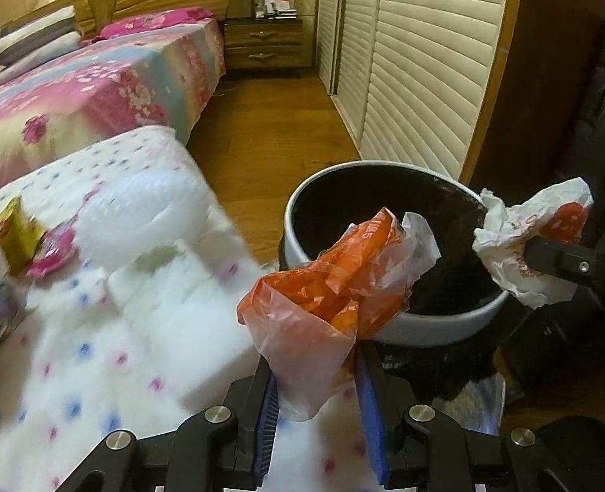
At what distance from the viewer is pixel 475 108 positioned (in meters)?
0.564

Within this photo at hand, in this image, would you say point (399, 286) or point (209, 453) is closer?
point (209, 453)

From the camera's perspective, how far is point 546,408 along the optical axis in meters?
0.551

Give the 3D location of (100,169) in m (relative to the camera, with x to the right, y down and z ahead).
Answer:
(-0.212, -0.083, 0.313)

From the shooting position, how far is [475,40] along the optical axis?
52.6 centimetres

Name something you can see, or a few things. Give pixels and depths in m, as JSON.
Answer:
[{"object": "orange bag", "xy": [314, 306], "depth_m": 0.106}, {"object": "dotted cover", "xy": [96, 383], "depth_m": 0.152}]

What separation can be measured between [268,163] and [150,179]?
1.242 m

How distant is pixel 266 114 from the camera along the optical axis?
1.783m

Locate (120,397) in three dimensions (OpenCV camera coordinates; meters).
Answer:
(-0.095, 0.076, 0.148)

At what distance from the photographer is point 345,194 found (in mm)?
330

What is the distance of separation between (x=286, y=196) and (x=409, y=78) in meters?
0.576

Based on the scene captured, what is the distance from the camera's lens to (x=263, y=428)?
0.250 ft

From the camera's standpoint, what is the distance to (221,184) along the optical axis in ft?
4.179

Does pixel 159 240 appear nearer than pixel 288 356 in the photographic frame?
No

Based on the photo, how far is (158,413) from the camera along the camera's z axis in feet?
0.473

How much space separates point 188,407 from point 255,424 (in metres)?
0.074

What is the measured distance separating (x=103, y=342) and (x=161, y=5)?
2.673 m

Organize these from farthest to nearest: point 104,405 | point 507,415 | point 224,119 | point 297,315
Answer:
point 224,119 > point 507,415 > point 104,405 > point 297,315
